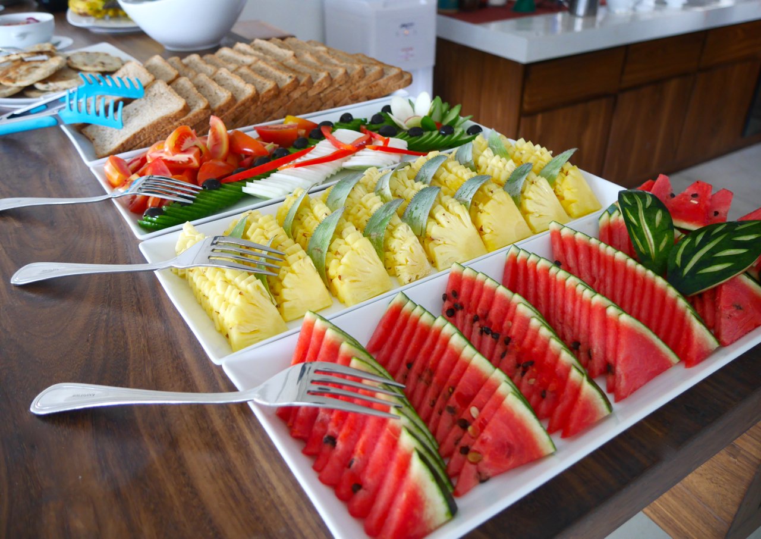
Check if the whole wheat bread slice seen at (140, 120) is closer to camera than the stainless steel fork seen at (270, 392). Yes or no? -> No
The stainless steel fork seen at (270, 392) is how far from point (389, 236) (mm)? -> 192mm
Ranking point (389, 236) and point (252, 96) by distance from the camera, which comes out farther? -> Point (252, 96)
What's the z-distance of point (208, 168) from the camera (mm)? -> 718mm
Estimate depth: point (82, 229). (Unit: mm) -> 645mm
